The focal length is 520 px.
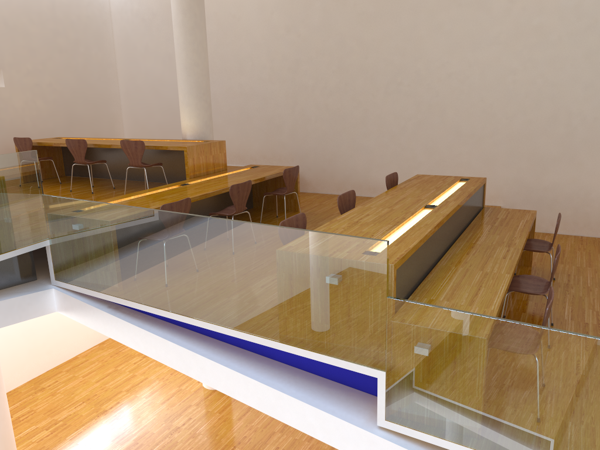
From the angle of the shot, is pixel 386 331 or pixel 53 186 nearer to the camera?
pixel 386 331

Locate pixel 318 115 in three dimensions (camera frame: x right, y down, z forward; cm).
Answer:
(28, -166, 792)

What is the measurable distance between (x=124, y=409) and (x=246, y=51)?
19.0ft

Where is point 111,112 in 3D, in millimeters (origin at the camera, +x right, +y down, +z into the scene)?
(-3480, -2067, 9570)

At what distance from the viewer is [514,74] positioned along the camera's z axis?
653 cm

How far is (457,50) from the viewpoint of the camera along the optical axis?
677 cm

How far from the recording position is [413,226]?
3701 mm

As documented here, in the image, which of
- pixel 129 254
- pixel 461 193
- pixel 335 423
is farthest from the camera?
pixel 461 193

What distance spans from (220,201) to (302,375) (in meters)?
3.49

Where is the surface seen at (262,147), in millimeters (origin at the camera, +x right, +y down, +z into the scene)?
(-619, -1272, 8516)

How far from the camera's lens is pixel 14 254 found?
13.9ft

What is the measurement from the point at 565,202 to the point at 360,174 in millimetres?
2789

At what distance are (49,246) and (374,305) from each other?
3082 millimetres

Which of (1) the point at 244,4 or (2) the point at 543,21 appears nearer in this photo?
(2) the point at 543,21

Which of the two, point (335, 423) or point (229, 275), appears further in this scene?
point (229, 275)

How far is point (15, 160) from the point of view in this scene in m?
4.17

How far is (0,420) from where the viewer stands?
20.2 ft

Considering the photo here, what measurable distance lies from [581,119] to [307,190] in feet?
12.8

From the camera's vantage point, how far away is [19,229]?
4256mm

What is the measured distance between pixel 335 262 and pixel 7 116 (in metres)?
6.98

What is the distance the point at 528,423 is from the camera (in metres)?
2.57

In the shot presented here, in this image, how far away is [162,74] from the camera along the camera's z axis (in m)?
9.14

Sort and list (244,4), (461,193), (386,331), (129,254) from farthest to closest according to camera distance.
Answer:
(244,4) > (461,193) > (129,254) > (386,331)
